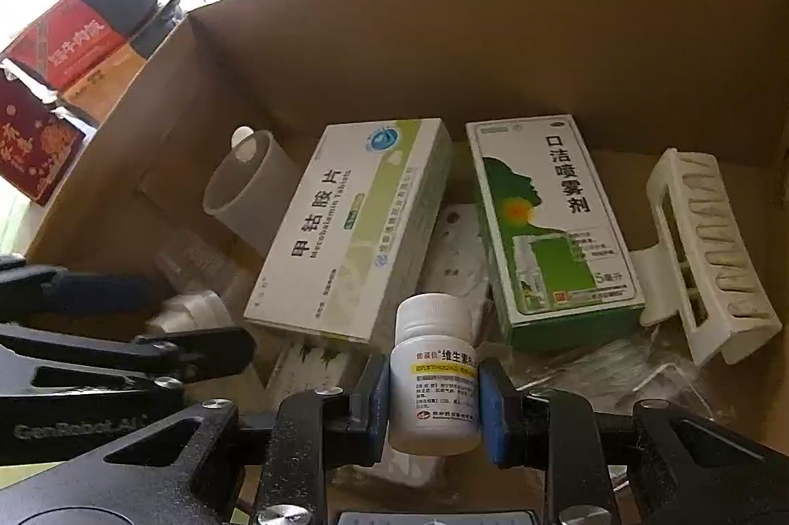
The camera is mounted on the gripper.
1. A slot cut to match the width of the cardboard box seen at column 567, row 288 is used for the small white pill bottle seen at column 433, row 365. Is the slot too wide or too narrow for it?
too wide
2. To photograph it on a seamless paper sweep, which of the cardboard box seen at column 567, row 288 or the small white pill bottle seen at column 433, row 365 would need the shorter sheet?
the small white pill bottle
